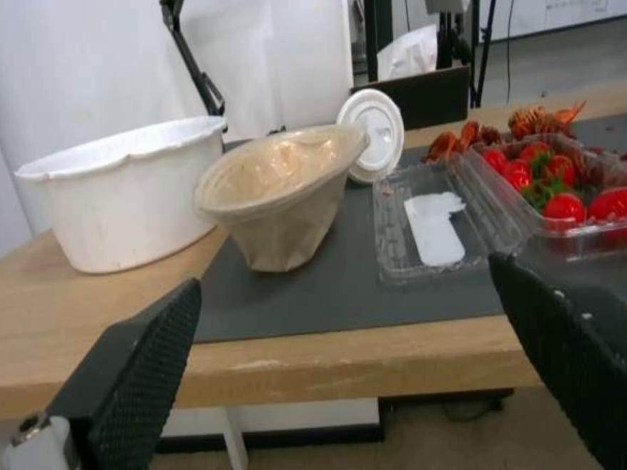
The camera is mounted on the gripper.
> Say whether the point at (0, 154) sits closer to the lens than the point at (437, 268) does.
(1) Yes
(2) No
2
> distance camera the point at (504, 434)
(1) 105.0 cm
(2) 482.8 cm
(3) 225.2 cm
1
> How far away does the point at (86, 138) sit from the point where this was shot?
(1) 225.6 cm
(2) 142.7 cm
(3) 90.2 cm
3
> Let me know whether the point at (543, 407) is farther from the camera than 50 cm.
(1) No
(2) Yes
2
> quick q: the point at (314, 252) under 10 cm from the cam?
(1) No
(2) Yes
1
